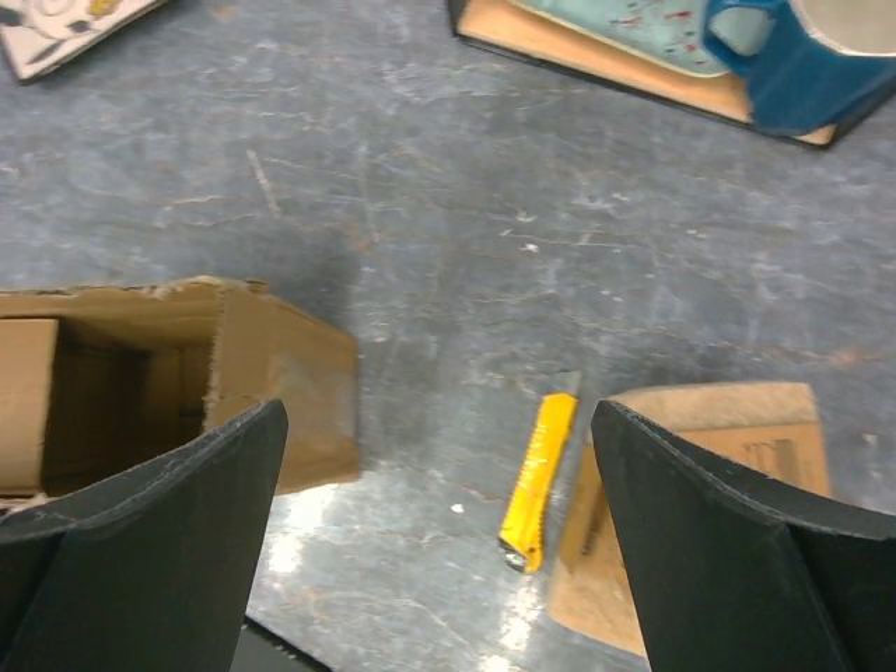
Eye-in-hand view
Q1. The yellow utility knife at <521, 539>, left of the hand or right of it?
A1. My answer: right.

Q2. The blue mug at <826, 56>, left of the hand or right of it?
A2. My answer: right.

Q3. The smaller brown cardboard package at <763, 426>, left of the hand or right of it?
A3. My answer: right.

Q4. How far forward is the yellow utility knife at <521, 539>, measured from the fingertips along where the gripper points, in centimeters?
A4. It's 5.9 centimeters.

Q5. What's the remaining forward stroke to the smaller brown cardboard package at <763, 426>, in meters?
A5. The smaller brown cardboard package at <763, 426> is 0.074 meters ahead.

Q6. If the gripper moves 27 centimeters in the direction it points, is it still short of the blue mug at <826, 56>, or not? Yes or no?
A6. no

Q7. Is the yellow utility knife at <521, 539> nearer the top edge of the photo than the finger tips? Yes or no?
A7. No.

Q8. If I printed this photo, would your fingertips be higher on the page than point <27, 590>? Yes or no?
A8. Yes.

